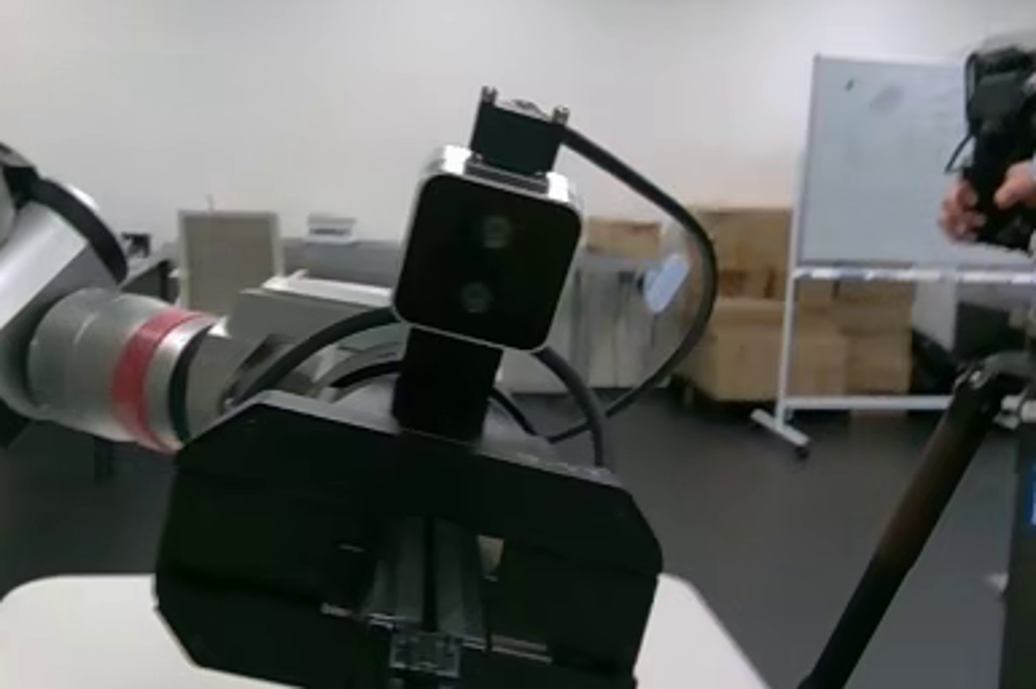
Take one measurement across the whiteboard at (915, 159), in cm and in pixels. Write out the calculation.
Physical size ≈ 92.6 cm
Opposite edges: (913, 264), (918, 62)
Size in pixels = √((918 - 913)² + (264 - 62)²) = 202 px
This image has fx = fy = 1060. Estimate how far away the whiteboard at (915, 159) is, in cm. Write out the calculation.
Depth = focal length × physical size / size in pixels = 1060 × 92.6 / 202 = 485.9 cm
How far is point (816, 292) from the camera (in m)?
5.291
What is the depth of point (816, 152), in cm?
484.1
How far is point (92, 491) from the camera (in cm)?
378.4
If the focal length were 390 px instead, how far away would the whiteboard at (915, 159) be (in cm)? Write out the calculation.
Depth = focal length × physical size / size in pixels = 390 × 92.6 / 202 = 178.8 cm
